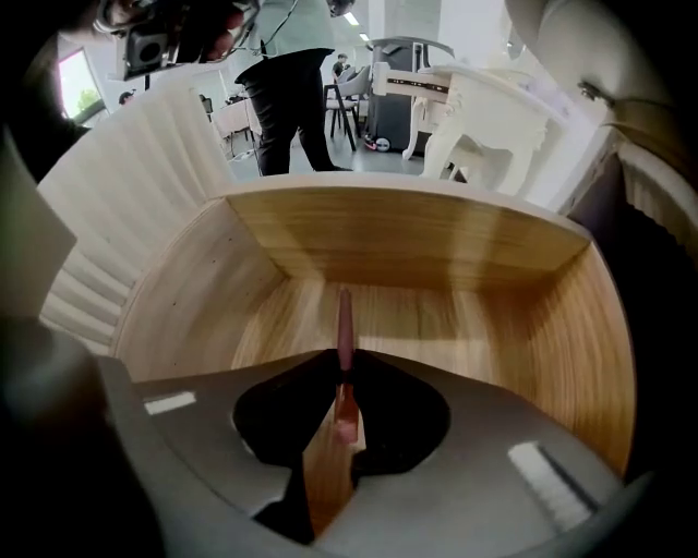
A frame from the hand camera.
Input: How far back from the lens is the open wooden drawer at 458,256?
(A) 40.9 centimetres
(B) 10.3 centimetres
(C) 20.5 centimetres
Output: B
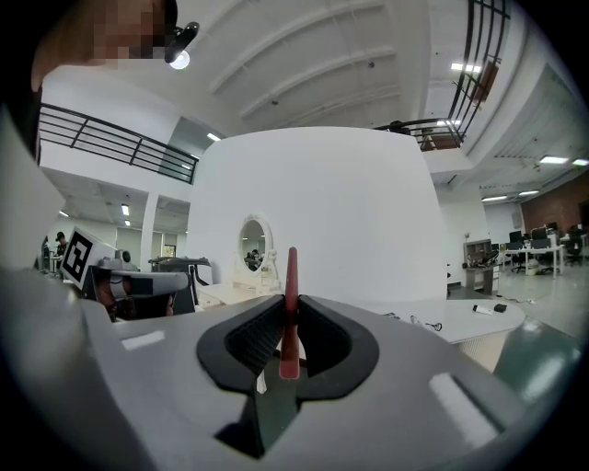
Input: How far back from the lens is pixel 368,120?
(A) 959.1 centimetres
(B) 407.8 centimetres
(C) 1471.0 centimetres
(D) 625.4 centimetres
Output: B
